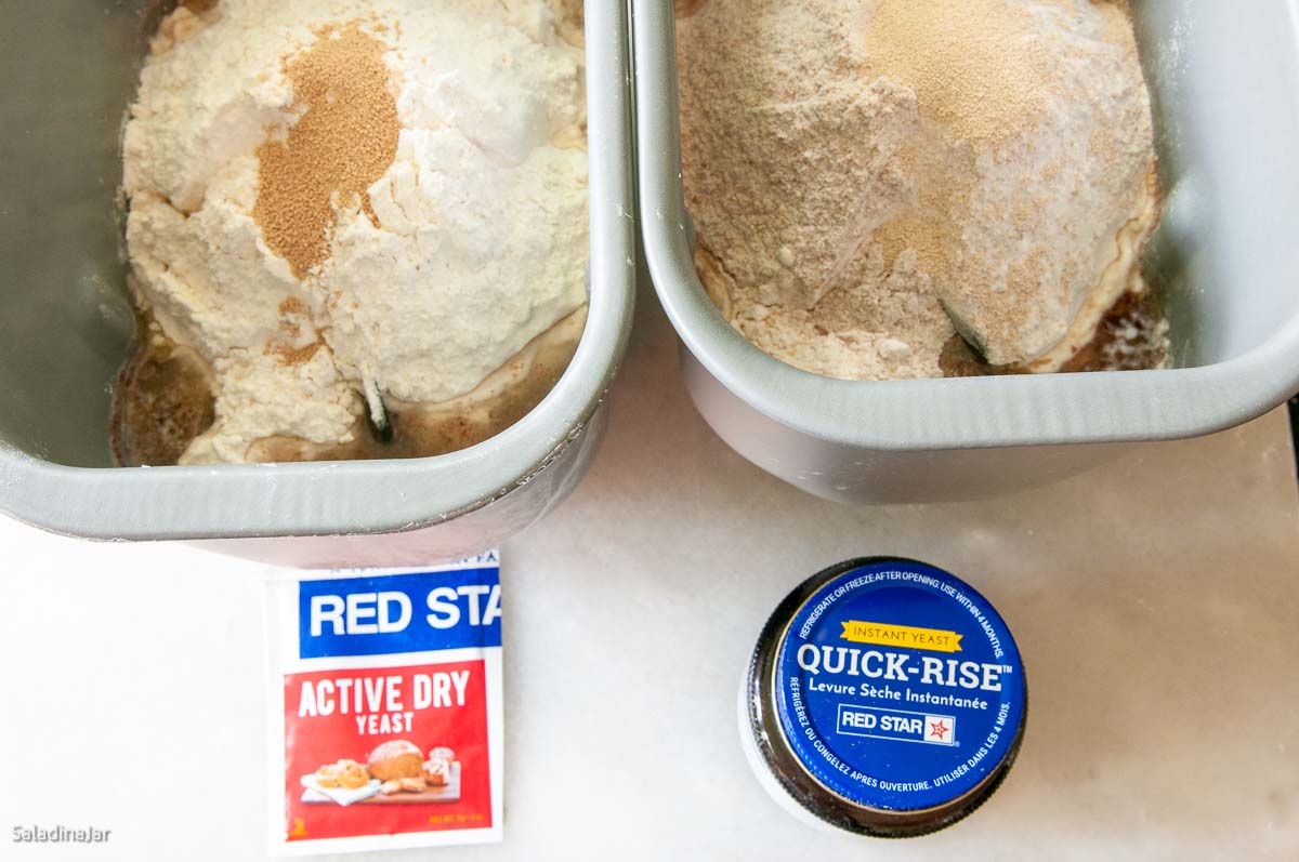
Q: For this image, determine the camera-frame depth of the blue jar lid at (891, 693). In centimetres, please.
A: 33.7 centimeters.
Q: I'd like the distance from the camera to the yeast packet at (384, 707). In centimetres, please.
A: 36.6 centimeters from the camera.
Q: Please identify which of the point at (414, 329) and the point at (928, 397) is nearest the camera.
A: Should be the point at (928, 397).
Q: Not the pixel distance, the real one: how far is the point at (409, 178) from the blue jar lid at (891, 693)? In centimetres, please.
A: Around 17.2 centimeters.
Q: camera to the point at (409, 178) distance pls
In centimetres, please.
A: 32.7 centimeters or so.
